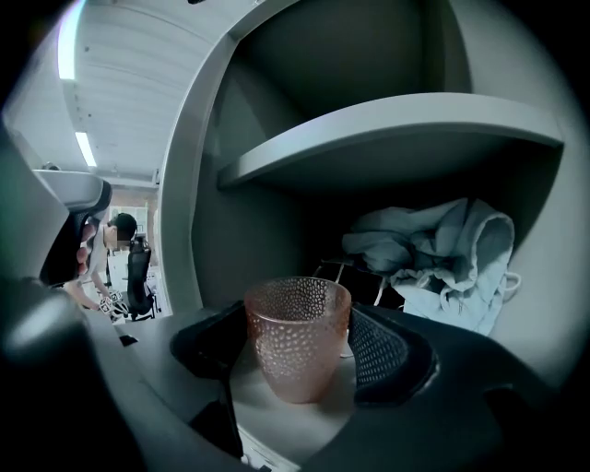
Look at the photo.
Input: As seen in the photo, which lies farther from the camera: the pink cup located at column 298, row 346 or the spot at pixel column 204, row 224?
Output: The spot at pixel column 204, row 224.
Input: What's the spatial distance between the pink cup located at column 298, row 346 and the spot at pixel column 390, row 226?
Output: 19.6 cm.
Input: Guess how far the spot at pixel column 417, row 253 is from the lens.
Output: 16.8 cm.
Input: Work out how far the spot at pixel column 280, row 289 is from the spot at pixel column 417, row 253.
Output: 20.5 cm.
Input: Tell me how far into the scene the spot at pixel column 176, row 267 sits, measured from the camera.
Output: 7.8 cm.
